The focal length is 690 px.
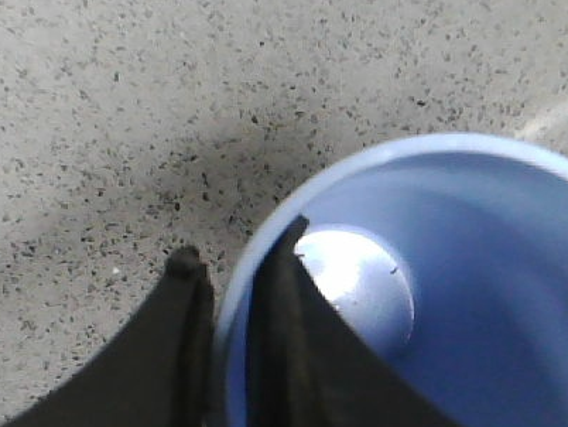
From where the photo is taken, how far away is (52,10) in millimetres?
249

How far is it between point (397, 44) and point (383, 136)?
0.04 metres

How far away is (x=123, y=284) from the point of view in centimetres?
23.9

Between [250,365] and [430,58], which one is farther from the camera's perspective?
[430,58]

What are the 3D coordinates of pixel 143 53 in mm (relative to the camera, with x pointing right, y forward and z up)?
(-52, 250, 59)

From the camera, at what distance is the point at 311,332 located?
0.09m

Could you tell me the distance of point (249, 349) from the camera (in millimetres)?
119

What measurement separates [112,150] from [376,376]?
0.18 meters

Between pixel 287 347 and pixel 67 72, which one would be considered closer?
pixel 287 347

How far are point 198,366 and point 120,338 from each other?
14 millimetres

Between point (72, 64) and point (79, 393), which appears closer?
point (79, 393)

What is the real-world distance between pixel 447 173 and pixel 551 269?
28 millimetres

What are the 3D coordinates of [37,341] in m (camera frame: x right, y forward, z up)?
(-0.083, 0.234, -0.043)

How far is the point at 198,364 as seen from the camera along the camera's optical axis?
0.329ft

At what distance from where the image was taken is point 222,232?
0.24m

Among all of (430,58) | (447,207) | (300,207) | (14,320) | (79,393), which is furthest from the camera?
(430,58)

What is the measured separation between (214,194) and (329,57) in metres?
0.07

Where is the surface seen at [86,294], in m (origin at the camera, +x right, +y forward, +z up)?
(-0.067, 0.237, -0.028)

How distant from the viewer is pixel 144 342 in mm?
89

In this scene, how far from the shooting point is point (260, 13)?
0.26 metres

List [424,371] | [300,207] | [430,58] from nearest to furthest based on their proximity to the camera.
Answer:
1. [300,207]
2. [424,371]
3. [430,58]

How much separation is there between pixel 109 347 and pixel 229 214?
15.7cm

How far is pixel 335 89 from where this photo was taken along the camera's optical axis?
25.3 cm
